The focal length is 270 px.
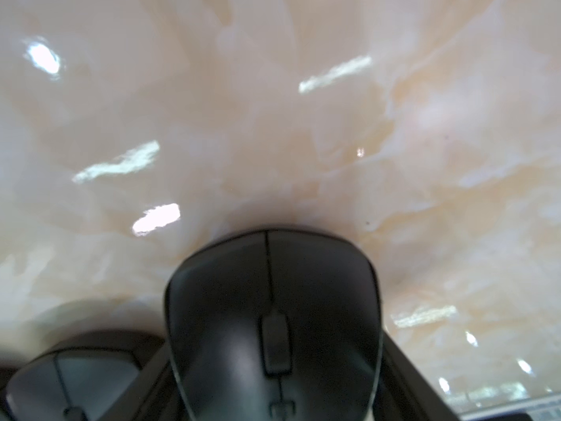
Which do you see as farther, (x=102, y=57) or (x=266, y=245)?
(x=266, y=245)

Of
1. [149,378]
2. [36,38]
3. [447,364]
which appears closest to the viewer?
[36,38]

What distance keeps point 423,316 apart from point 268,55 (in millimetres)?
108

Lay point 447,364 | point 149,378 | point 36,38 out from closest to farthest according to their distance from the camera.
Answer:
point 36,38
point 149,378
point 447,364

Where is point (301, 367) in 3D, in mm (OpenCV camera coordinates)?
(6, 39, 75)

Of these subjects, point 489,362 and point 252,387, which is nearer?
point 252,387

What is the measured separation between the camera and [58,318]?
95 mm

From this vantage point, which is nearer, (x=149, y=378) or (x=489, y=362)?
(x=149, y=378)

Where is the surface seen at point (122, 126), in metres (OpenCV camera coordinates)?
(-0.035, -0.017, 0.058)

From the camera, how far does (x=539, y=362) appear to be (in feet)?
0.47

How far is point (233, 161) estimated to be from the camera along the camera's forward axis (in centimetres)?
6.5

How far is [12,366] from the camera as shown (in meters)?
0.11

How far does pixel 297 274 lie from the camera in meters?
0.07

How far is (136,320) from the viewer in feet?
0.33

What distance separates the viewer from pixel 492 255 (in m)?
0.09

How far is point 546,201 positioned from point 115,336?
0.474 ft

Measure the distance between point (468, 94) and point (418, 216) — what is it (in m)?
0.03

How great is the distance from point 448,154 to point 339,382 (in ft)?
0.21

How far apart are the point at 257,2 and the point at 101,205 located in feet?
0.19

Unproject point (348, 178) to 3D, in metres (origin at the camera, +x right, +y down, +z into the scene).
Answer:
(0.018, -0.008, 0.070)

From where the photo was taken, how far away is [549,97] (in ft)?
0.20

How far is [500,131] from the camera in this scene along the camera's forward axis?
6.4cm
